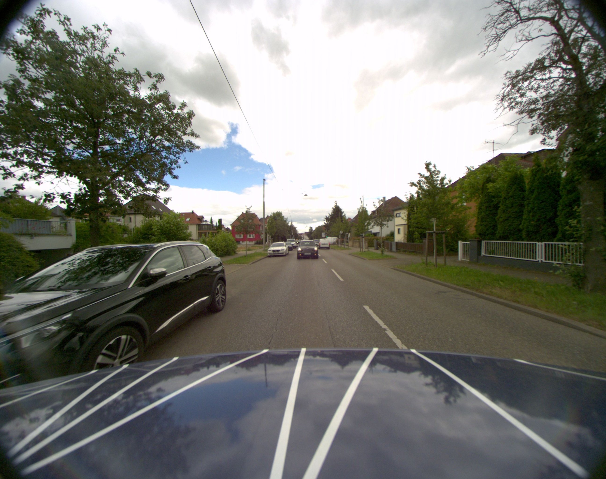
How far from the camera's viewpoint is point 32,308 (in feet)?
7.59

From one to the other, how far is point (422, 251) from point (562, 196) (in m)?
9.33

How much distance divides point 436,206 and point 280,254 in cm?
1454

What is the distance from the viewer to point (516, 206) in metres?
9.28

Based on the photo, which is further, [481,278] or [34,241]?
[34,241]

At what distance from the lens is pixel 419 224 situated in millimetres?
17764

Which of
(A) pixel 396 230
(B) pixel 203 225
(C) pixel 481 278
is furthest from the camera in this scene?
(B) pixel 203 225

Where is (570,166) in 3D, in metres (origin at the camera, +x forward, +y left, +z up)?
(4.63, -5.80, 1.63)

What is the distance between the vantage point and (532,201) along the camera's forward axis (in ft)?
27.9

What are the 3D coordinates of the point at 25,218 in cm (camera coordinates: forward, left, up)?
(1316, 1726, 144)

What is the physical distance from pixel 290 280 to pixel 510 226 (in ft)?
32.6

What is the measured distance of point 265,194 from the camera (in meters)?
31.4

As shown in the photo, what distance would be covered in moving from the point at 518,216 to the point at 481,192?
8.65ft

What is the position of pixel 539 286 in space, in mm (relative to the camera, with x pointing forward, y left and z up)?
(5914, -6527, -1245)

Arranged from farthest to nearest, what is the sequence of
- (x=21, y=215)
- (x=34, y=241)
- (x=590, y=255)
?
(x=21, y=215), (x=34, y=241), (x=590, y=255)

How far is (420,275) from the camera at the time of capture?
9.40 metres

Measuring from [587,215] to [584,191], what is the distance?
1.71 feet

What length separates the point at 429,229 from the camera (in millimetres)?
17295

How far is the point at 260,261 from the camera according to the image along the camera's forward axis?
17.9 m

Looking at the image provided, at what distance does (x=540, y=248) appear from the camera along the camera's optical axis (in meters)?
8.28

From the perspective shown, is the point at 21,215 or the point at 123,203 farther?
the point at 21,215

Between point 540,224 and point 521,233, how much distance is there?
1034 mm
